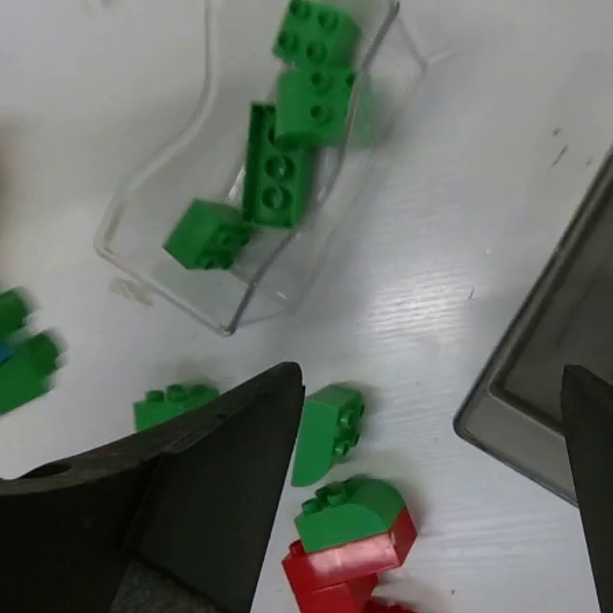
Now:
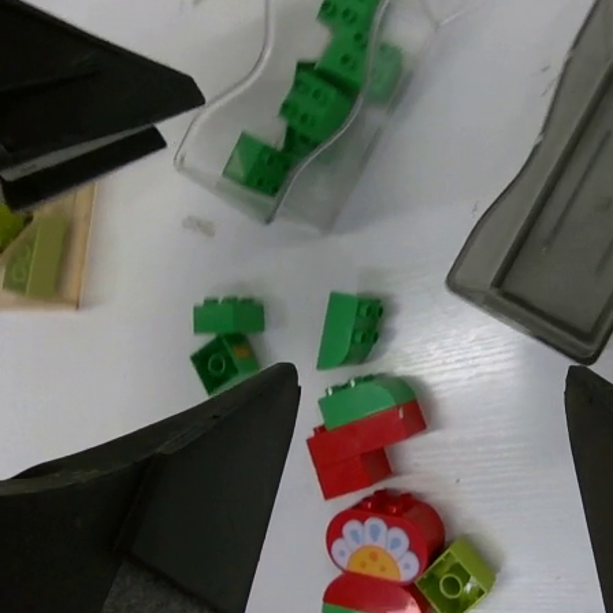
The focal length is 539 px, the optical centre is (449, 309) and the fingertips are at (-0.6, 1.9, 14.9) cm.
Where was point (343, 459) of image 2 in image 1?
[325, 586]
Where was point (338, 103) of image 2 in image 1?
[310, 165]
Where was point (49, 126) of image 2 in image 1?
out of view
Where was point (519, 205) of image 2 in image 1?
[525, 301]
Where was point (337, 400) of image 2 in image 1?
[316, 519]
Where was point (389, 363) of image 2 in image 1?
[374, 465]
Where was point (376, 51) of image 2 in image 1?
[359, 106]
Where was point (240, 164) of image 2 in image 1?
[187, 245]
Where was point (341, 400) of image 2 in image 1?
[321, 519]
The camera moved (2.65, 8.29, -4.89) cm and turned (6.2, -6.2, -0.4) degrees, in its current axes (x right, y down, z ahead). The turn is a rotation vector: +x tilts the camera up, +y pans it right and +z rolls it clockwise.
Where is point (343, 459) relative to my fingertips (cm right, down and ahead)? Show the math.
Match in image 1: (325, 586)
Lens distortion: small
Corrected for the turn = (325, 586) rotated by (-6.2, 6.2, 0.4) degrees = (377, 657)
Parallax in y = 657 − 459 = 198 px
Pixels from centre = 657 − 309 = 348 px
Depth = (focal length × move down − pixels from centre × move ahead) ÷ parallax = (539 × 8.29 − 348 × (-4.89)) ÷ 198 = (4468.31 − (-1701.72)) ÷ 198 = 6170.03 ÷ 198 = 31.2 cm
Right of the camera = (x − centre x) × depth ÷ focal length = (343 − 449) × 31.2 ÷ 539 = -6.1 cm
Down from the camera = (y − centre y) × depth ÷ focal length = (459 − 309) × 31.2 ÷ 539 = 8.7 cm
From the fingertips = (right, down, depth) − fingertips = (-6.1, 8.7, 31.2) − (-0.6, 1.9, 14.9) = (-5.5, 6.8, 16.3) cm
Between the fingers? no
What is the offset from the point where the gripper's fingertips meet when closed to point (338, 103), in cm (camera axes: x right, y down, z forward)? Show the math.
Match in image 1: (310, 165)
Lens distortion: small
Corrected for the turn = (310, 165) rotated by (-6.2, 6.2, 0.4) degrees = (374, 228)
Parallax in y = 228 − 103 = 125 px
Pixels from centre = 228 − 309 = -81 px
Depth = (focal length × move down − pixels from centre × move ahead) ÷ parallax = (539 × 8.29 − (-81) × (-4.89)) ÷ 125 = (4468.31 − 396.09) ÷ 125 = 4072.22 ÷ 125 = 32.6 cm
Right of the camera ≈ -6.8 cm
Down from the camera ≈ -12.6 cm
From the fingertips = (right, down, depth) − fingertips = (-6.8, -12.6, 32.6) − (-0.6, 1.9, 14.9) = (-6.2, -14.5, 17.7) cm
Between the fingers? no
